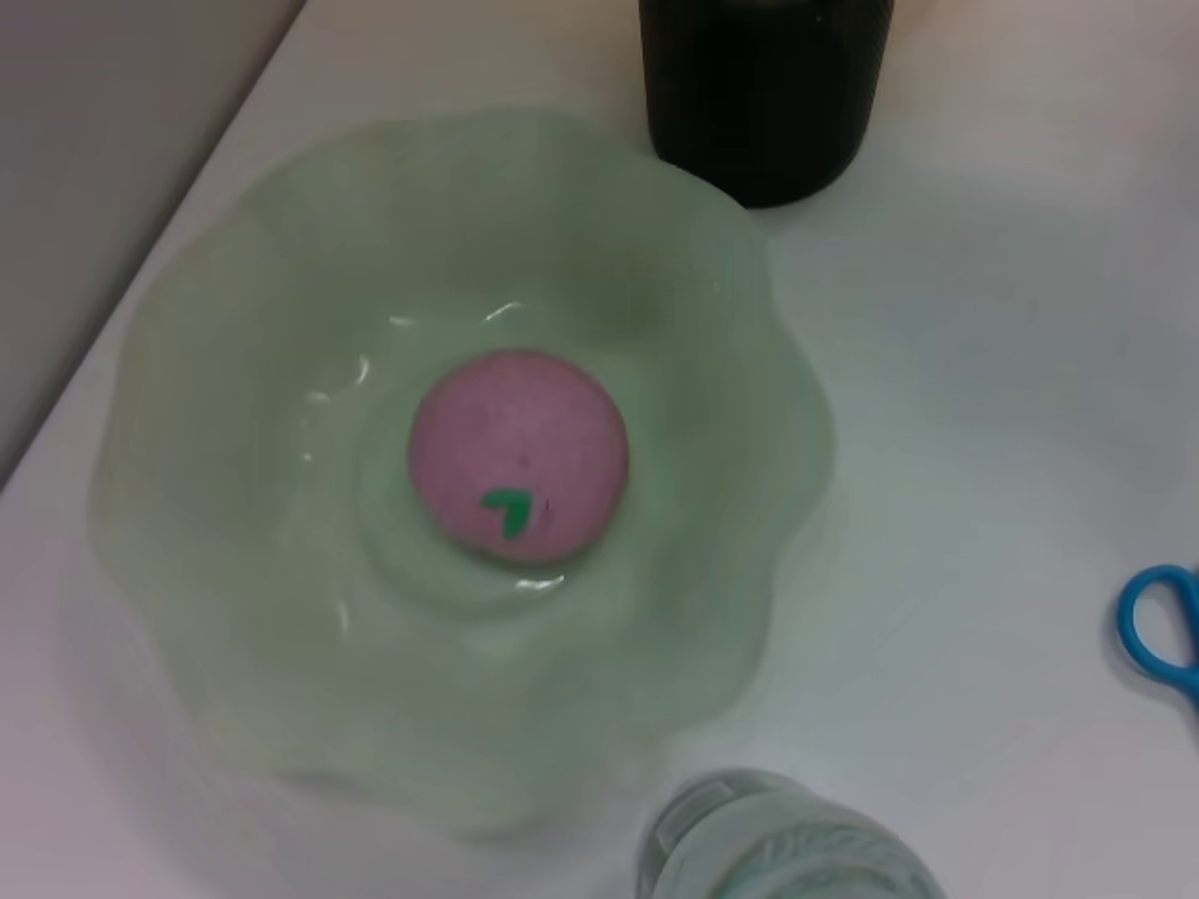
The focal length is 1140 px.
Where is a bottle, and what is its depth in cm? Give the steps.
Location: (759, 85)
Edge pixels: (647, 103), (872, 103)
Apparent size = 872 − 647 = 225 px
Actual size ≈ 7.6 cm
Depth = focal length × actual size / apparent size = 1140 × 7.6 / 225 = 38.5 cm
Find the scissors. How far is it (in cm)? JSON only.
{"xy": [1184, 678], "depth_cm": 33.8}
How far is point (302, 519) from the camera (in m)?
0.387
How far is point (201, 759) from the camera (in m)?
0.369
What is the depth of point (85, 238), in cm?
40.1
